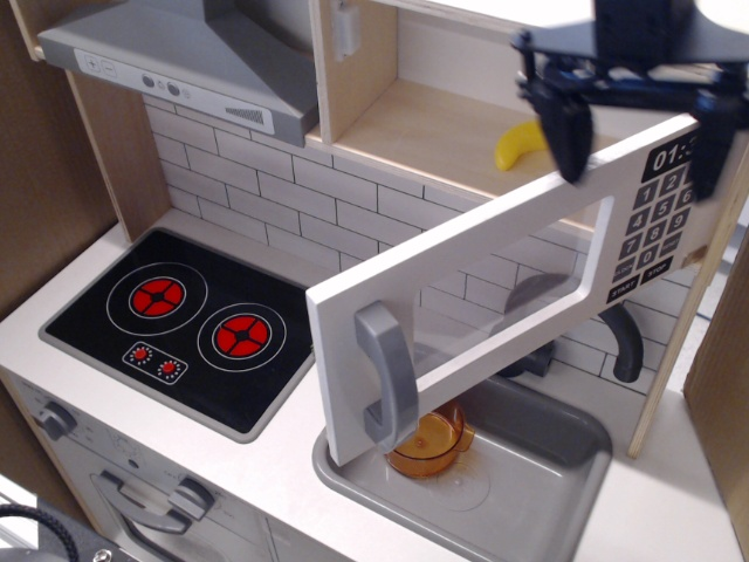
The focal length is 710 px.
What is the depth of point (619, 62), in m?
0.271
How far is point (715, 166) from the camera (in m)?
0.281
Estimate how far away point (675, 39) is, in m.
0.256
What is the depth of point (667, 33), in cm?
25.4
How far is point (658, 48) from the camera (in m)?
0.260
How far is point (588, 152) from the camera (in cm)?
33.5
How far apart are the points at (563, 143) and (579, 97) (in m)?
0.021
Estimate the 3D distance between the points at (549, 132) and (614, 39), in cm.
5.3
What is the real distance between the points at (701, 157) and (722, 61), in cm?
3.9
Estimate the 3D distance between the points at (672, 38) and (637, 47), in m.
0.013
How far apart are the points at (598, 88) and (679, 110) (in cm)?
3.3
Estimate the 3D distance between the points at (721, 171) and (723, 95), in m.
0.032
